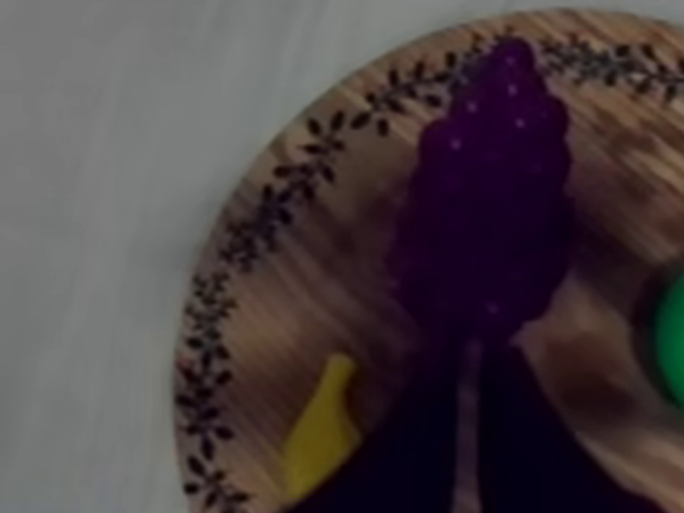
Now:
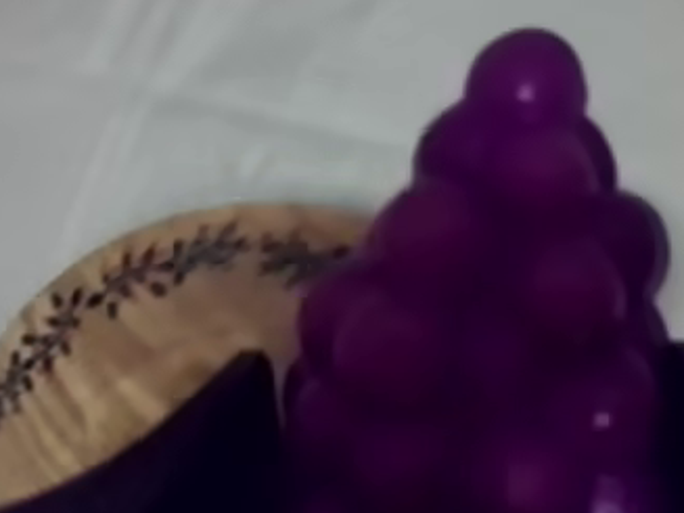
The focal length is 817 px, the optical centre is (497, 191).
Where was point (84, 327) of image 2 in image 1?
[349, 149]
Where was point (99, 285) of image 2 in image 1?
[364, 105]
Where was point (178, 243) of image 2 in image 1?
[451, 56]
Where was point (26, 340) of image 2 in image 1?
[278, 172]
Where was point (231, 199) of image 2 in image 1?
[496, 12]
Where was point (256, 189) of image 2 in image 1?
[522, 1]
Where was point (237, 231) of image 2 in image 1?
[515, 37]
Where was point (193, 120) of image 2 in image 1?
out of view
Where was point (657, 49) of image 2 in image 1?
out of view
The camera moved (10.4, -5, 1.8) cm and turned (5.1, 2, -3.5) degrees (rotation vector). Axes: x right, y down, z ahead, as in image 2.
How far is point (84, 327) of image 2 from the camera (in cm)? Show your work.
In image 1: (349, 149)
Lens distortion: too large to triangulate
Depth by eye ~ 31.1 cm
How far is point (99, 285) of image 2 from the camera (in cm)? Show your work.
In image 1: (364, 105)
Lens distortion: too large to triangulate
Depth by eye ~ 31.6 cm
